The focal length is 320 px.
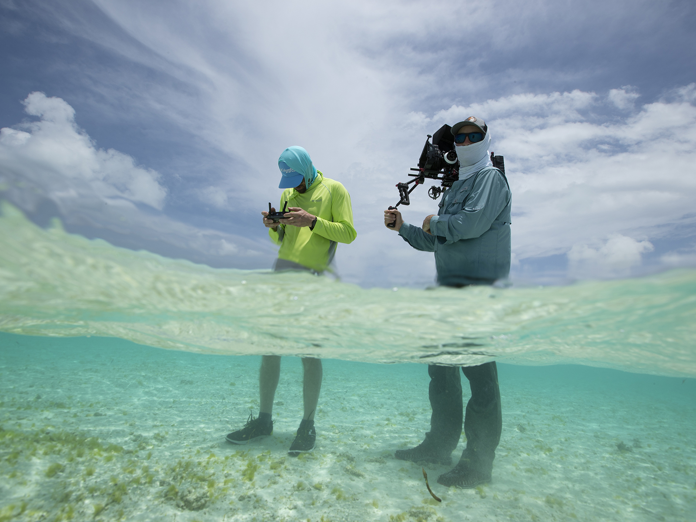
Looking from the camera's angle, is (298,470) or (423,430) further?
(423,430)

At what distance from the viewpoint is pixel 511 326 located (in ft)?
15.9

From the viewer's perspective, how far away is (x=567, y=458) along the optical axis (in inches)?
227

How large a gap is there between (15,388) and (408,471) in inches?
409

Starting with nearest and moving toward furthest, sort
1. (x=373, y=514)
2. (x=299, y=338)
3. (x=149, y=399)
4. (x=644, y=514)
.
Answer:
(x=373, y=514) < (x=644, y=514) < (x=299, y=338) < (x=149, y=399)

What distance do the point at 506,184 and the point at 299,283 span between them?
276cm

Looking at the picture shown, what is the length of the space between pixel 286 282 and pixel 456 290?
7.26 ft

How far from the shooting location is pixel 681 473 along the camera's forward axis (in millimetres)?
5561

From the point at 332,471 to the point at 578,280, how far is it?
157 inches

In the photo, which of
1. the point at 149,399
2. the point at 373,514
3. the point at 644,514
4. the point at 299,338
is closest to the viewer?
the point at 373,514

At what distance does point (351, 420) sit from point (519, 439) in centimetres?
363

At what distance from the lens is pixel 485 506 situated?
143 inches

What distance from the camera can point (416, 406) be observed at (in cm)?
1017

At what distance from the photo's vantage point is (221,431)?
563 cm

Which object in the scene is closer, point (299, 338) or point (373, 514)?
point (373, 514)

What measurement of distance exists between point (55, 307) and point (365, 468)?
6.18 metres

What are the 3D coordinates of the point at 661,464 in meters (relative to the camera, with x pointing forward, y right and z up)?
(5.97, 5.96, -3.88)

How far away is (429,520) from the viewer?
3214 mm

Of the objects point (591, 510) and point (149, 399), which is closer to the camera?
point (591, 510)

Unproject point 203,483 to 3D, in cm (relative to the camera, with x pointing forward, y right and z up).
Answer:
(365, -163, -252)

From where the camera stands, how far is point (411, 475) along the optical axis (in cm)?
421

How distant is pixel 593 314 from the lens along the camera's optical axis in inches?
185

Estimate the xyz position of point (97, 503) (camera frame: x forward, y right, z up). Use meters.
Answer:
(3.20, -2.47, -2.40)
